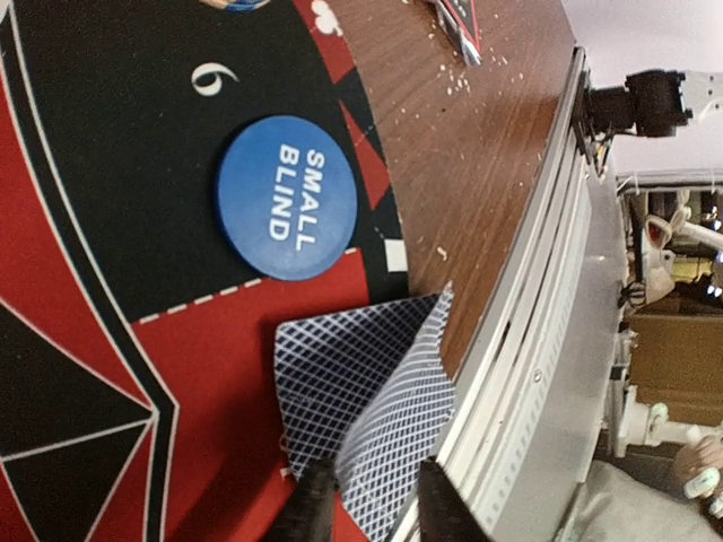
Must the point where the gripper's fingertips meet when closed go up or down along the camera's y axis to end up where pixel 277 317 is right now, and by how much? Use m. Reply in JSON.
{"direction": "up", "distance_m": 0.042}

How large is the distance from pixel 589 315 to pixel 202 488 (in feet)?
1.497

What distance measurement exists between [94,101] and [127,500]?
0.097 metres

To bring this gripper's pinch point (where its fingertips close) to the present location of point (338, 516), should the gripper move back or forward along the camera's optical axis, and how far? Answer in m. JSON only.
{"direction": "forward", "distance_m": 0.030}

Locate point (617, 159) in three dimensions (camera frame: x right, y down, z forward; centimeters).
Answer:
(50.5, -25.2, 64.7)

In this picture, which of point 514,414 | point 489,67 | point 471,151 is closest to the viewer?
point 471,151

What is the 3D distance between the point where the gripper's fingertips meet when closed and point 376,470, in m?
0.025

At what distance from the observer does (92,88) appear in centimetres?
6.4

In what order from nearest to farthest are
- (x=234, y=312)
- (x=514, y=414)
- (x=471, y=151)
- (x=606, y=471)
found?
(x=234, y=312) < (x=471, y=151) < (x=514, y=414) < (x=606, y=471)

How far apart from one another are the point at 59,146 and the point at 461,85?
0.190 metres

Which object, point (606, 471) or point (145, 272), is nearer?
point (145, 272)

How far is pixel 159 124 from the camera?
0.078m

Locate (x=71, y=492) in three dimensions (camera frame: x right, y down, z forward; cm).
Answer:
(-7.1, 5.0, 6.1)

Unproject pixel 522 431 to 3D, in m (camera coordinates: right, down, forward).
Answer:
(0.113, 0.113, 0.256)

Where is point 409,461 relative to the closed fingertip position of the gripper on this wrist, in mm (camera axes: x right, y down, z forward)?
(13, 15, 38)

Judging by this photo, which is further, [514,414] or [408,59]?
[514,414]

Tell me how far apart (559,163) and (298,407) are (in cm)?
34.4

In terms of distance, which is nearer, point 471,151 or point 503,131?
point 471,151

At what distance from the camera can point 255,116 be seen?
0.321 feet

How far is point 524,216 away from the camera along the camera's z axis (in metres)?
0.257

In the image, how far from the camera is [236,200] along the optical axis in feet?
0.304

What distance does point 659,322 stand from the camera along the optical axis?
2.287m

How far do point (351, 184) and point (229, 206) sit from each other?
44mm

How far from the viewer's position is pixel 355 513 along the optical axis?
0.108 metres

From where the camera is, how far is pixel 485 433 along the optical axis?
0.216m

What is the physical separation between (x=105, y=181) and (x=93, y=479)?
0.070 m

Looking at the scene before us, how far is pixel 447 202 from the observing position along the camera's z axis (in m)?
0.175
